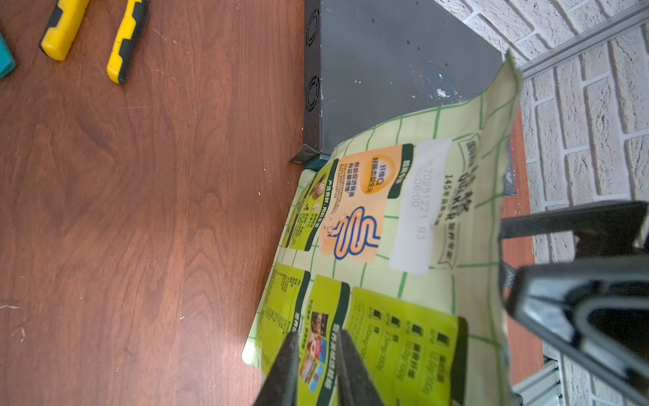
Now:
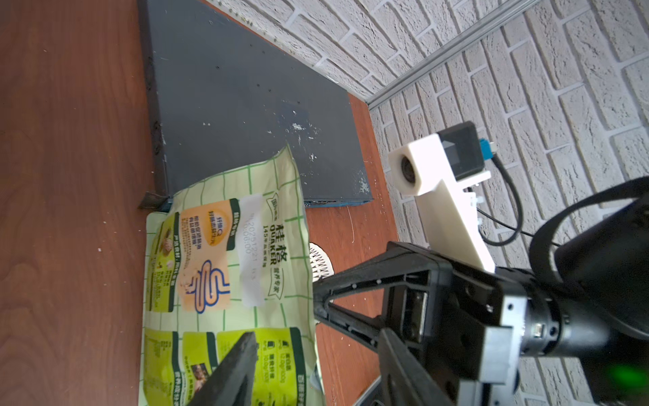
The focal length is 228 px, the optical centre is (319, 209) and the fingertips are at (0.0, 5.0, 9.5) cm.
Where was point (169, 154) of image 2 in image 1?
[325, 110]
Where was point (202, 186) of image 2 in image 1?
[371, 132]
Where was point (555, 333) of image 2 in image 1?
out of view
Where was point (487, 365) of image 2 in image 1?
out of view
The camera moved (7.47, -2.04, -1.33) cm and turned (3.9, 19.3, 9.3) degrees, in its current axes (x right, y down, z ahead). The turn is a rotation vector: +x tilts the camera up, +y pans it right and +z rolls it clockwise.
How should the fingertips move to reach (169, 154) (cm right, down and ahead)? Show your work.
Match in image 1: (325, 110)
Lens distortion: small
Without the rotation = (325, 110) rotated by (-3.9, -19.3, -9.3) degrees = (231, 129)
Shift in x = 231 - 169 = 62 px
Pixels from centre = 231 - 319 = -88 px
Depth = (focal length * move right - pixels from centre * move ahead) / shift = (228 * 7.47 - (-88) * (-1.33)) / 62 = (1703.16 - 117.04) / 62 = 1586.12 / 62 = 25.6 cm
Right of the camera ≈ -16.9 cm
Down from the camera ≈ -5.8 cm
From the fingertips = (right, down, depth) - fingertips = (-16.9, -5.8, 25.6) - (0.0, 5.0, 9.5) = (-16.9, -10.8, 16.1) cm
Between the fingers? no
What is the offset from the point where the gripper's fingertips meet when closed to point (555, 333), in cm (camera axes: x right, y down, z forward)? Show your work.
Match in image 1: out of view, so can't triangulate
Depth ≈ 13.9 cm
Right of the camera ≈ 14.5 cm
Down from the camera ≈ 7.1 cm
From the fingertips = (right, down, depth) - fingertips = (14.5, 7.1, 13.9) - (0.0, 5.0, 9.5) = (14.5, 2.1, 4.4) cm
Between the fingers? no
